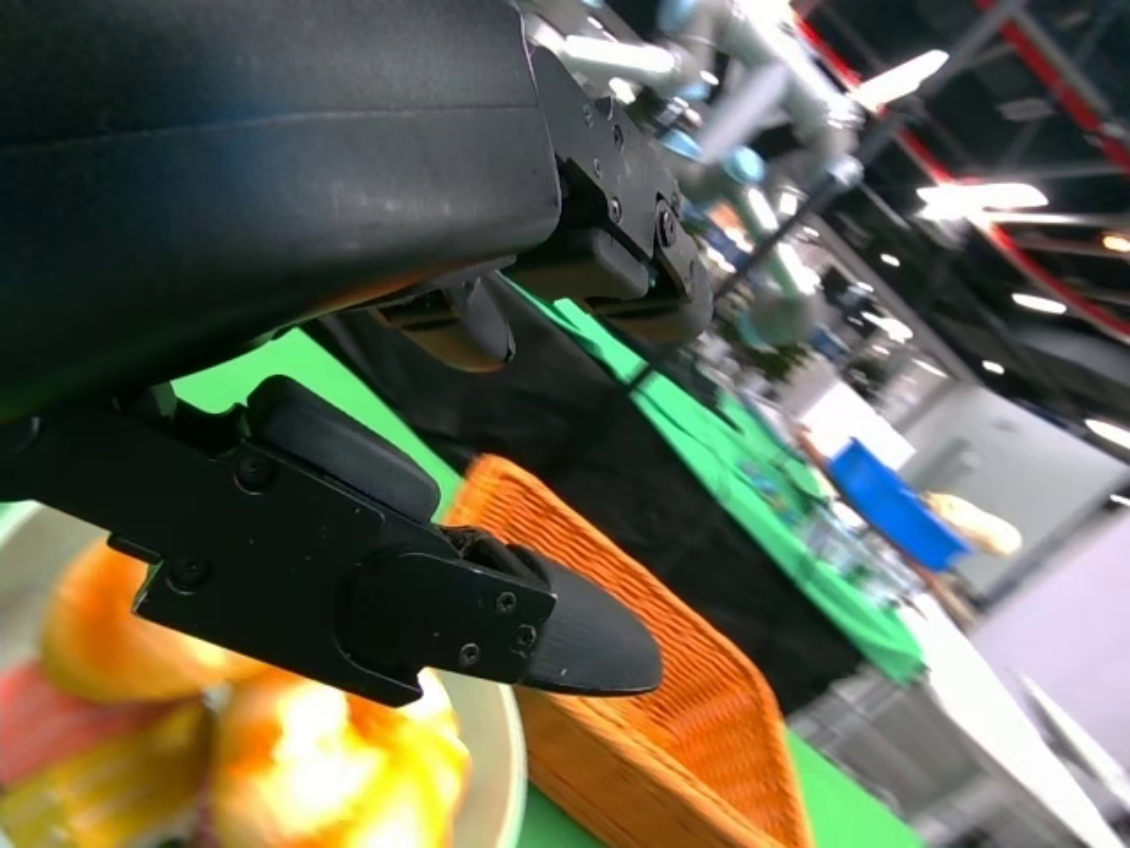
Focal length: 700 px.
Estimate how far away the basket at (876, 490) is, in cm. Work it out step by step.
True size ≈ 23.4 cm
Edges: (837, 456), (950, 560)
Size in the image = √((950 - 837)² + (560 - 456)²) = 154 px
Depth = focal length · true size / size in the image = 700 · 23.4 / 154 = 106.4 cm
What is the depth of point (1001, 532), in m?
1.10
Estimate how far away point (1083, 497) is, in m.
1.17
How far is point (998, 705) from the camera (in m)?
1.38
